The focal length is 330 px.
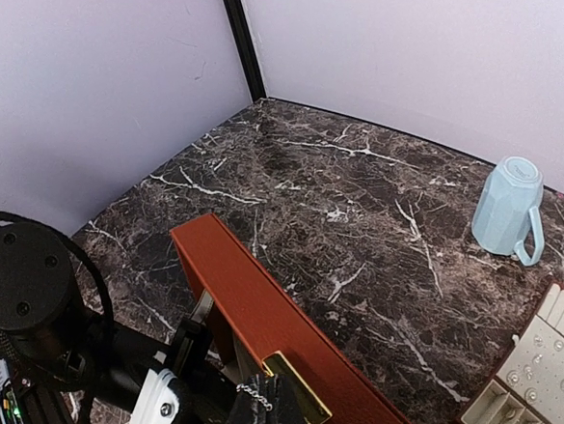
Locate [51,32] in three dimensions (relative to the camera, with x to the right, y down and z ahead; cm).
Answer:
(-41.0, -32.9, 43.4)

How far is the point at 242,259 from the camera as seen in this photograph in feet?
0.541

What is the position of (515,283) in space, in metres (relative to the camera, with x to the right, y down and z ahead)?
(0.291, 0.086, 0.335)

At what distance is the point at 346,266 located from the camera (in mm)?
410

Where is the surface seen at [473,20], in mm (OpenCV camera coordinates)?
(293, -289, 387)

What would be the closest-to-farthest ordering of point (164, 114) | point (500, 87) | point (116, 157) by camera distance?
point (500, 87)
point (116, 157)
point (164, 114)

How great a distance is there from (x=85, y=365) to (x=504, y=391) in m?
0.355

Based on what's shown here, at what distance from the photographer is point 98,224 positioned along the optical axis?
1.883ft

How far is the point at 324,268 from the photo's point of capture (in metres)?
0.414

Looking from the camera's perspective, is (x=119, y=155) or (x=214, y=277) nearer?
(x=214, y=277)

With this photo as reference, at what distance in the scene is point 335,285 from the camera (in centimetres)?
39.4

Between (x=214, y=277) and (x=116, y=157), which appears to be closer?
(x=214, y=277)

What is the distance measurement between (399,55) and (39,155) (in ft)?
2.278

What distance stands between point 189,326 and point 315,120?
574 mm

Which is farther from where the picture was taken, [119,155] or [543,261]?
[119,155]

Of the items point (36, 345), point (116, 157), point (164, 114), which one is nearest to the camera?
point (36, 345)

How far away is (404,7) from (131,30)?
0.515 metres

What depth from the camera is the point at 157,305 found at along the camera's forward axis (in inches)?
16.40

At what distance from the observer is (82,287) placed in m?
0.463

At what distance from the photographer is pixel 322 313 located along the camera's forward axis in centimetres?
37.0

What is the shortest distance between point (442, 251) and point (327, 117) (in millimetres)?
394

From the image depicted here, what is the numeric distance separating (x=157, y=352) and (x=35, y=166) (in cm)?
53.9

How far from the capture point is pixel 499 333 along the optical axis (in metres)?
0.299
